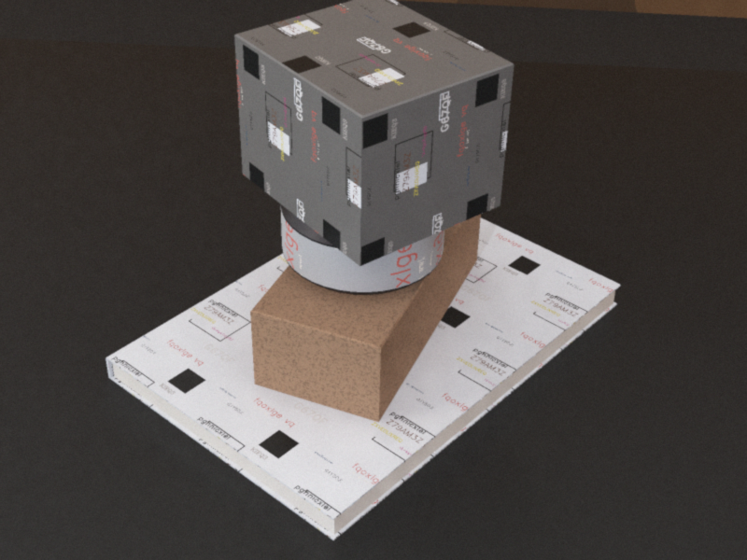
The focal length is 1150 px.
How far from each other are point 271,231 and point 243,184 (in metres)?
0.062

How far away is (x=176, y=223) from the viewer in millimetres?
746

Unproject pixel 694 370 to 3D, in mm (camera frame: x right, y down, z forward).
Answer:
(178, 50, 638)

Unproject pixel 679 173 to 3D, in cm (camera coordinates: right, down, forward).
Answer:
(21.4, -7.5, 80.7)

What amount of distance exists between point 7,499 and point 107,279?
7.03 inches

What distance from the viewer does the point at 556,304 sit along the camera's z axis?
0.659m

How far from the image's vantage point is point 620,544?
537 millimetres

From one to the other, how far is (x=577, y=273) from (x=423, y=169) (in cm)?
18.5

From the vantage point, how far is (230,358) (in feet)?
2.021

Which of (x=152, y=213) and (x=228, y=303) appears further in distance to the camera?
(x=152, y=213)

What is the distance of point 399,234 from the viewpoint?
0.546m

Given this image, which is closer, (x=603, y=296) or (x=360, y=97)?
(x=360, y=97)

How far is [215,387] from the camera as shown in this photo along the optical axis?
0.597 metres

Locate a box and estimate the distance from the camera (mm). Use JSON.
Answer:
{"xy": [373, 123], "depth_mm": 499}

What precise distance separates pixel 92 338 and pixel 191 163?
19.5cm

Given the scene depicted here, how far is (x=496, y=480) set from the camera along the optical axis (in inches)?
22.40

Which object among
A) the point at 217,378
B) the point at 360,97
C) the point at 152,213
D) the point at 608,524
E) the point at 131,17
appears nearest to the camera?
the point at 360,97

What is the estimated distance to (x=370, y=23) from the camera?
0.569m
